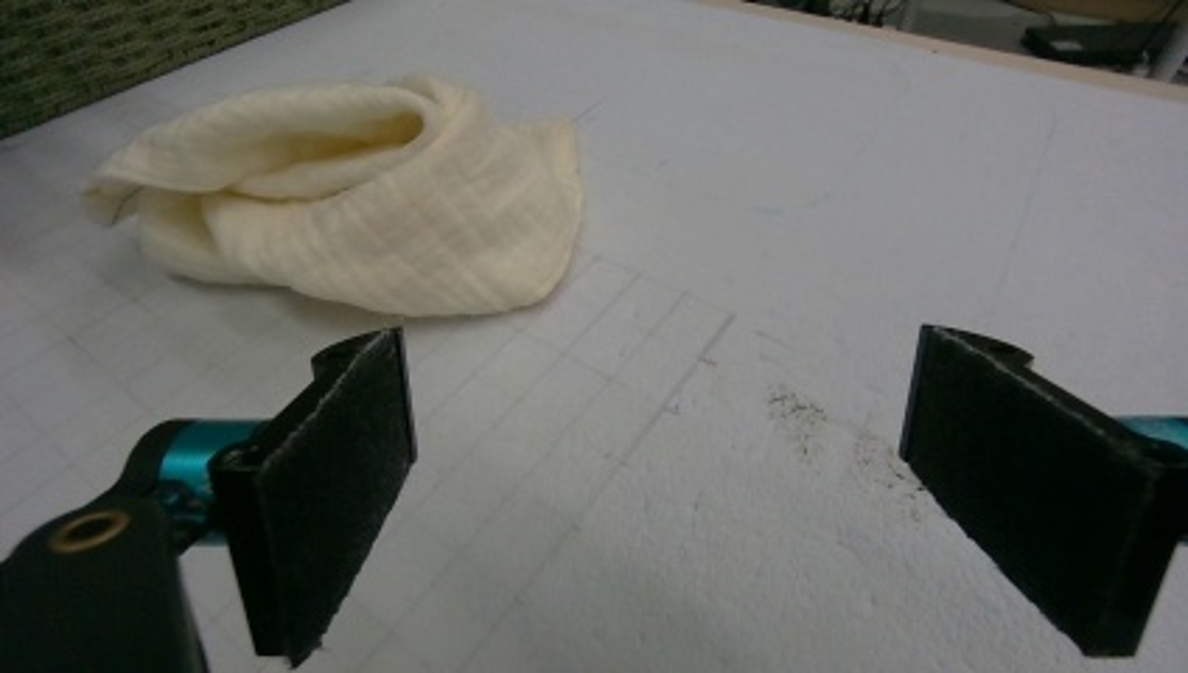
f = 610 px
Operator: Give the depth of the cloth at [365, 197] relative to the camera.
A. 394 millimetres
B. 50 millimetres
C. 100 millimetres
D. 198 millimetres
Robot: D. 198 millimetres
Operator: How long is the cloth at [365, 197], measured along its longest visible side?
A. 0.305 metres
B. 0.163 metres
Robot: B. 0.163 metres
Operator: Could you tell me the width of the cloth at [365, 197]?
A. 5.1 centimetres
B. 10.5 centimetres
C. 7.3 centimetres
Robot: C. 7.3 centimetres
